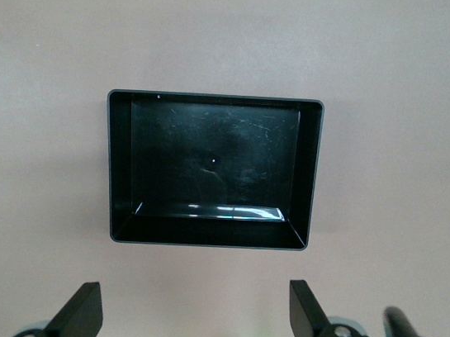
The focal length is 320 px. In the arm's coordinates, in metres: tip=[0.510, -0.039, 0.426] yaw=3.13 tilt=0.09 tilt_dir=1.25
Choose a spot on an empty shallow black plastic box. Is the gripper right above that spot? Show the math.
Empty shallow black plastic box: at (212, 169)
Spot straight below the gripper: (215, 155)
Gap right in the image ≈ -0.005 m
Gap up in the image ≈ -0.028 m
Image right, in the arm's axes = (cos(yaw), sin(yaw)) = (cos(3.13), sin(3.13)) = (-1.000, 0.012)
Image up, in the arm's axes = (-sin(yaw), cos(yaw)) = (-0.012, -1.000)
Move = gap right * image right + gap up * image up = -0.005 * (-1.000, 0.012) + (-0.028) * (-0.012, -1.000) = (0.005, 0.028) m
Goal = tip + move = (0.510, -0.039) + (0.005, 0.028) = (0.515, -0.011) m
Length of the move = sqrt(0.005^2 + 0.028^2) = 0.028 m
Lined up (within 0.02 m)? 0.028 >= 0.02, so no
